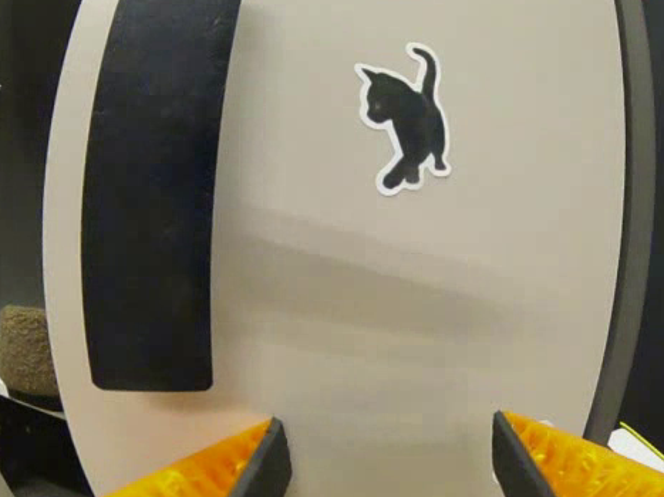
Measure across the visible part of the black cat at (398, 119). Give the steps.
True span ≈ 2.8 cm
Edges: (365, 124), (443, 114)
Apparent span = √((443 − 365)² + (124 − 114)²) = 79 px
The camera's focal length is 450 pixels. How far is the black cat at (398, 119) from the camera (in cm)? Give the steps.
Distance from the camera = focal length × true span / apparent span = 450 × 2.8 / 79 = 15.9 cm
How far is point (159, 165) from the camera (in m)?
0.117
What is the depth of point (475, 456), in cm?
15.6
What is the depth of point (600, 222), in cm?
16.7
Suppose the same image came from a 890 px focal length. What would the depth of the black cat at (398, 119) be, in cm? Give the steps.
Distance from the camera = focal length × true span / apparent span = 890 × 2.8 / 79 = 31.5 cm
